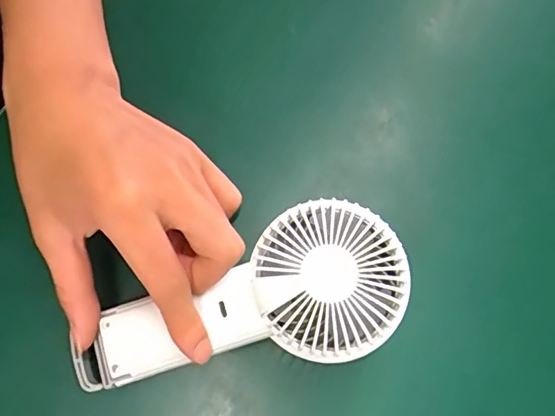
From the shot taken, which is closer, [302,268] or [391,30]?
[302,268]

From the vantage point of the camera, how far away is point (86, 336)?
247 mm

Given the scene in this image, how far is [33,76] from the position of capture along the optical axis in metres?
0.236

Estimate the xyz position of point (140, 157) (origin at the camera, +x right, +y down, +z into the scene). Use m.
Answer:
(-0.064, -0.024, 0.225)

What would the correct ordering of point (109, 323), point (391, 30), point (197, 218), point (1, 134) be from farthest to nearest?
point (391, 30) → point (1, 134) → point (109, 323) → point (197, 218)

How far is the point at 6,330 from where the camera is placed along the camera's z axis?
0.984ft

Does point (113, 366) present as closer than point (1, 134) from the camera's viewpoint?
Yes

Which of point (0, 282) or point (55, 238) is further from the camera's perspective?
point (0, 282)

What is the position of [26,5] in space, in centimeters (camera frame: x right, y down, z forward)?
(-13.2, -10.7, 25.5)

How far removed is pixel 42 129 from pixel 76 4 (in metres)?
0.088

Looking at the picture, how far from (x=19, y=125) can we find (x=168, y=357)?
0.448ft

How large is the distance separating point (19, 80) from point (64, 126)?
0.143 ft

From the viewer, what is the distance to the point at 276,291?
23.9 centimetres

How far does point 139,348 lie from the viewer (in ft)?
0.814

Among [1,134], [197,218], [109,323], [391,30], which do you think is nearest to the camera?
[197,218]

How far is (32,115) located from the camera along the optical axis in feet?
0.750

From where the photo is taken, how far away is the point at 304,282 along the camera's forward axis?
23.7cm

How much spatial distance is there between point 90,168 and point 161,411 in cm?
17.1

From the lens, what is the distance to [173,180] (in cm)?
22.4

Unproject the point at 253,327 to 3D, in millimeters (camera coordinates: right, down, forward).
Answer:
(-12, 61, 243)

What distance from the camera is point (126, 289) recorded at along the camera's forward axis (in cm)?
27.8

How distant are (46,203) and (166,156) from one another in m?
0.062

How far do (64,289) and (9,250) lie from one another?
0.079m
